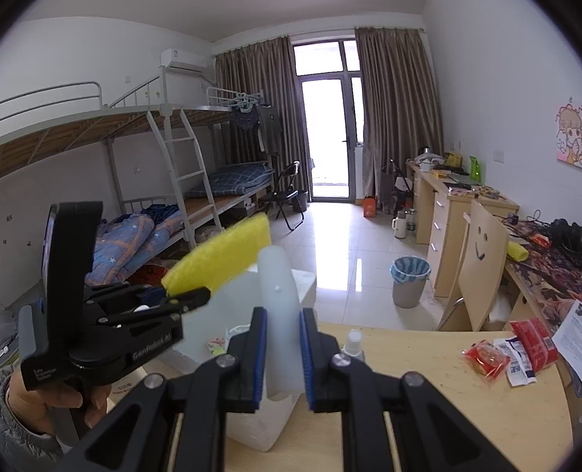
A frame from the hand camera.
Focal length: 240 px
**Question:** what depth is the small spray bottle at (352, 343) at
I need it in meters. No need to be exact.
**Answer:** 0.2 m.

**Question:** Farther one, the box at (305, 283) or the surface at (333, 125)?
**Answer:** The surface at (333, 125).

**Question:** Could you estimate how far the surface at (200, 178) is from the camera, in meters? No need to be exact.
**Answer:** 3.3 m.

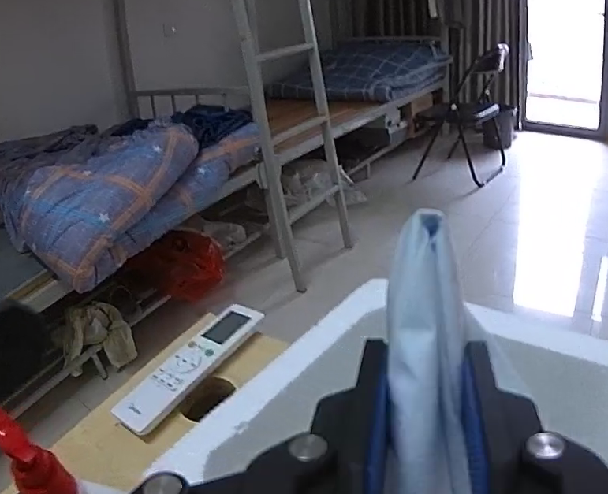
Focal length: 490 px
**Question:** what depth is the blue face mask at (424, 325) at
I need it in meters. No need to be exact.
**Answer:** 0.1 m.

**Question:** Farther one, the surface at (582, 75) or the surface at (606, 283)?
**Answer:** The surface at (582, 75).

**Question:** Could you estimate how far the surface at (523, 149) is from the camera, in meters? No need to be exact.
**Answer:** 2.9 m.

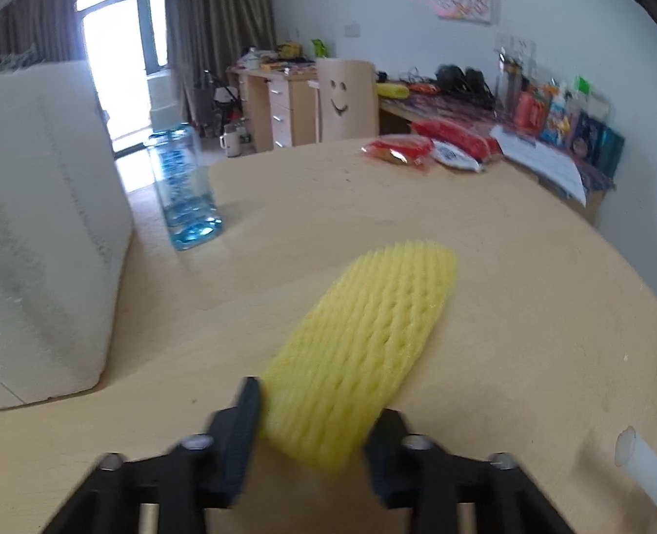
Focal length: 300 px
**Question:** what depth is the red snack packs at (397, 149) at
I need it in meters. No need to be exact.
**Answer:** 0.3 m.

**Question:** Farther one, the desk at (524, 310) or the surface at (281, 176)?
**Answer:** The surface at (281, 176).

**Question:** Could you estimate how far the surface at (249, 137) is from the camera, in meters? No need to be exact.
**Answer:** 2.3 m.

